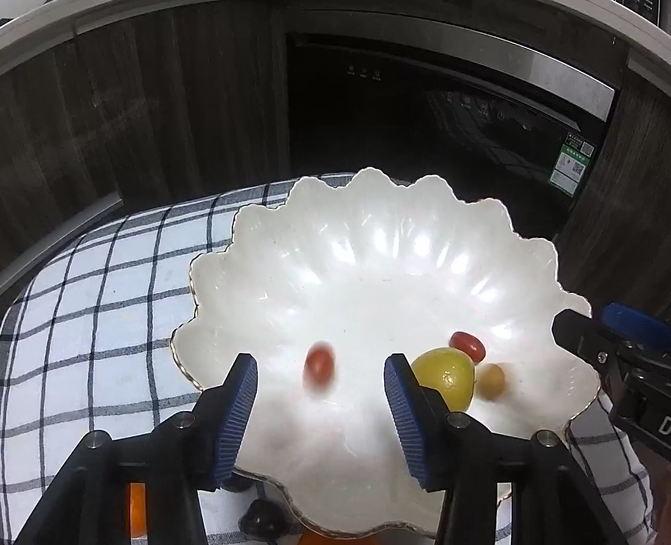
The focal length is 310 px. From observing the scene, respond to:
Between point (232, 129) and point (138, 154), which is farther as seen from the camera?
point (232, 129)

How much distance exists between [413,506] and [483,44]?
494 mm

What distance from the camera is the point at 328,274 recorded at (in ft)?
0.896

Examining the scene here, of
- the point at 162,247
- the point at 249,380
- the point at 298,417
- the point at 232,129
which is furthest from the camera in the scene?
the point at 232,129

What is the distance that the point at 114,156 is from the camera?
0.426 metres

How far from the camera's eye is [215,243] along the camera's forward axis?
0.995 ft

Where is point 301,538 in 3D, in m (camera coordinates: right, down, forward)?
(-0.016, 0.141, 0.121)

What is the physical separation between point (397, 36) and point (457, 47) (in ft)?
0.336

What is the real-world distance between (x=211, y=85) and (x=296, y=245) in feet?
1.529

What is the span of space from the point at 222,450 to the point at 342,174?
0.389 meters

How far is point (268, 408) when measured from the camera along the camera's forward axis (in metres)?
0.179

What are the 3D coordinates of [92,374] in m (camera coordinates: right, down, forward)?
(-0.201, 0.084, 0.192)

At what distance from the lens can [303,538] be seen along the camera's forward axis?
0.119 meters

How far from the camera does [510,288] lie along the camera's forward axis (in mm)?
238

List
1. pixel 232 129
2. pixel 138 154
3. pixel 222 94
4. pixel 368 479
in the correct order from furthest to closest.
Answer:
pixel 232 129 > pixel 222 94 > pixel 138 154 > pixel 368 479

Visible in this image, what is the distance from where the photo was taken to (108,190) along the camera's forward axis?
450 mm

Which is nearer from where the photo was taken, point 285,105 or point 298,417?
point 298,417

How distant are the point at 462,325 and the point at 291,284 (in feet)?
0.482

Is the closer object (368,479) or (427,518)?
(427,518)

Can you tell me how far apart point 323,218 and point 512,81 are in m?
0.334

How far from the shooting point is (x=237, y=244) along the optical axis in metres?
0.229

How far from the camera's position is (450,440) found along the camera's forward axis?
70mm

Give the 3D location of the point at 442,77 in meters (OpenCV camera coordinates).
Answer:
(0.164, -0.292, 0.383)
